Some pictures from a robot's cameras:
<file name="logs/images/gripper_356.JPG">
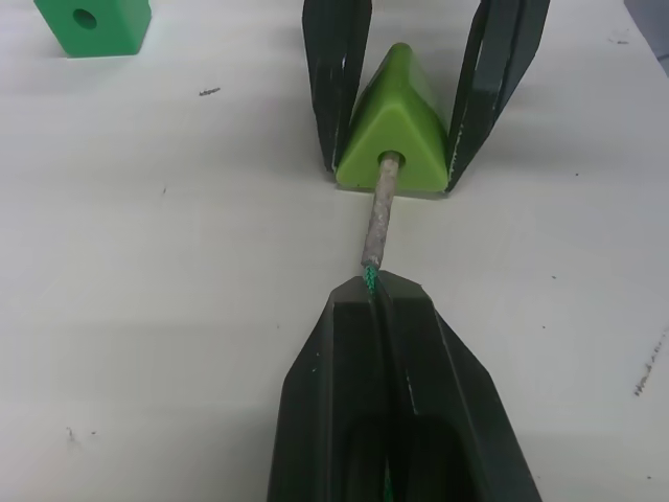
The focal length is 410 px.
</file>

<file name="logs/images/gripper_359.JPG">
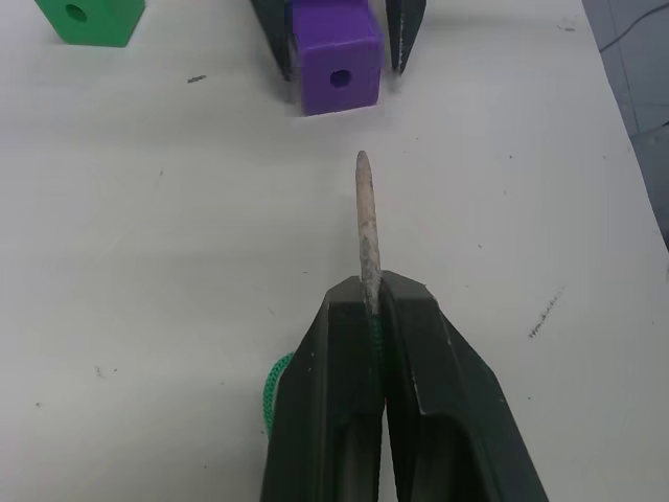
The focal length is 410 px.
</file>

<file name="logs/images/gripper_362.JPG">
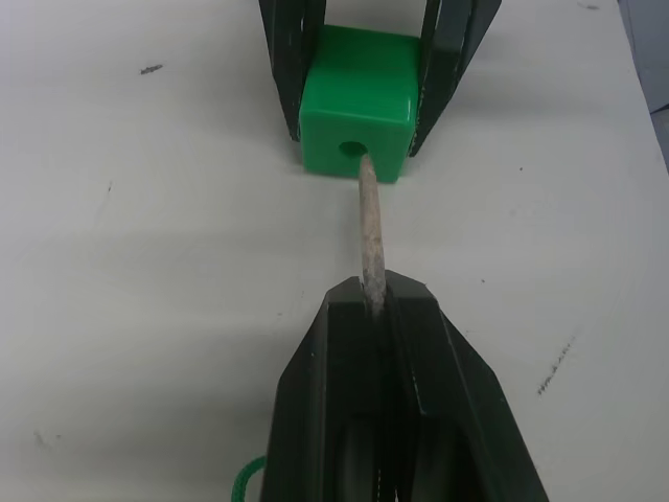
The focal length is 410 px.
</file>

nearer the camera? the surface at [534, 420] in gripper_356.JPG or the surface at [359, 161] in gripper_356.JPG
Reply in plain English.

The closer one is the surface at [534, 420] in gripper_356.JPG.

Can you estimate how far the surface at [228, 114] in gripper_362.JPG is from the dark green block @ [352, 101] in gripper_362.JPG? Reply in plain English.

Roughly 49 millimetres in a straight line.

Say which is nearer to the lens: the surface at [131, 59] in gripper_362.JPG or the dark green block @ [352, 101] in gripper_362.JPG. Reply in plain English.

The dark green block @ [352, 101] in gripper_362.JPG is closer to the camera.

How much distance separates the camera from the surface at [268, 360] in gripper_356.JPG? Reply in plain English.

I'd estimate 92 millimetres.

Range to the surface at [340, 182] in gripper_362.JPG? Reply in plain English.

I'd estimate 119 millimetres.

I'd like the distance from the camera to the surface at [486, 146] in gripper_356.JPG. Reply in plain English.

Maybe 127 millimetres.

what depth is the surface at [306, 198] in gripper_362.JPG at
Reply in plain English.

Around 117 millimetres.

